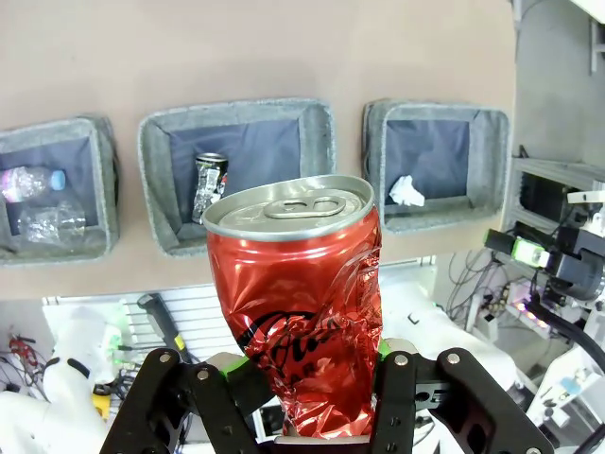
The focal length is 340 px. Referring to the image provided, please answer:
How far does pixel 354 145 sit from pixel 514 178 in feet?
5.108

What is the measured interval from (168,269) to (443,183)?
0.561 meters

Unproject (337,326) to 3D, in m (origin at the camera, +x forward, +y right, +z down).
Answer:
(0.099, 0.009, 0.028)

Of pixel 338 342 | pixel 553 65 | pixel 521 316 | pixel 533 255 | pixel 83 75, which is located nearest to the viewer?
pixel 338 342

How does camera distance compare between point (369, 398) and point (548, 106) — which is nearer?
point (369, 398)

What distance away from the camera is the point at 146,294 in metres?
0.735

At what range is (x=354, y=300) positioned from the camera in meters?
0.100

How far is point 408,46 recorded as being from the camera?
0.549 metres

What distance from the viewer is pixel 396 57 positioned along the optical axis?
0.552 m

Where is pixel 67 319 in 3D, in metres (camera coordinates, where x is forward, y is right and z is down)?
(0.684, -0.590, 0.216)

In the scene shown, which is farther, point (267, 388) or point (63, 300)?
point (63, 300)

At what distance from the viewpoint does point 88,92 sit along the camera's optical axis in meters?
0.448

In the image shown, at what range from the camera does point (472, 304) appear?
2.046 metres

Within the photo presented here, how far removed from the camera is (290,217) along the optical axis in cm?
10.3

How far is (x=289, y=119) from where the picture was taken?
544 mm

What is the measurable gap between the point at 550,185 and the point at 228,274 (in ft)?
6.941

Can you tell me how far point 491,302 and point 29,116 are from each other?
2.560 m

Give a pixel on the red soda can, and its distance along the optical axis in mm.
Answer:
[295,306], 93 mm
